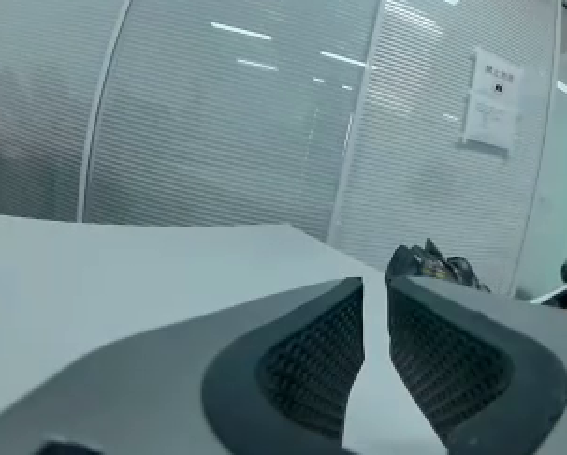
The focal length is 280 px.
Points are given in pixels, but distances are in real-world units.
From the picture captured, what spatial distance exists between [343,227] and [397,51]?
2.644 ft

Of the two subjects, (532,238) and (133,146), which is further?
(532,238)

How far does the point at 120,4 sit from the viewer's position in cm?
93.9

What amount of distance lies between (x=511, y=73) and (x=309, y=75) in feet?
3.438

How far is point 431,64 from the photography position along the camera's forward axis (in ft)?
3.180

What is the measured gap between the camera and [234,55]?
1000mm

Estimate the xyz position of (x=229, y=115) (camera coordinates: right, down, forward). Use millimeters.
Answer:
(-228, -424, 1074)

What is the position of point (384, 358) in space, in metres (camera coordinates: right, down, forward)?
(0.159, 0.234, 0.472)

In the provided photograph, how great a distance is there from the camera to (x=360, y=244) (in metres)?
1.223

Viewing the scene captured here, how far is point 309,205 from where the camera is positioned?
1177mm

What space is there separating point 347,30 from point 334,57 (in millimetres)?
133

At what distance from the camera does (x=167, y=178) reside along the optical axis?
1158 mm

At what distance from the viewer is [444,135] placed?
1.067 m

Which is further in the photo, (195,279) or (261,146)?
(261,146)

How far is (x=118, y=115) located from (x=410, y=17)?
4.334 feet

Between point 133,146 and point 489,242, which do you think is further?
point 489,242

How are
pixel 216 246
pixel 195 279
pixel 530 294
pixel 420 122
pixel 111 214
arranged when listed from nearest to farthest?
pixel 195 279 → pixel 216 246 → pixel 420 122 → pixel 111 214 → pixel 530 294

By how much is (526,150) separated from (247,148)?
1397 mm

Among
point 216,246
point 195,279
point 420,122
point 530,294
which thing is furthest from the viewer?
point 530,294

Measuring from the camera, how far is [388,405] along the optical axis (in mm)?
375

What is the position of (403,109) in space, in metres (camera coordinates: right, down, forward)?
(0.494, -0.488, 1.039)

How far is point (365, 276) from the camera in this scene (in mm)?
789

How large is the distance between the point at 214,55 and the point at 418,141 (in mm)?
934
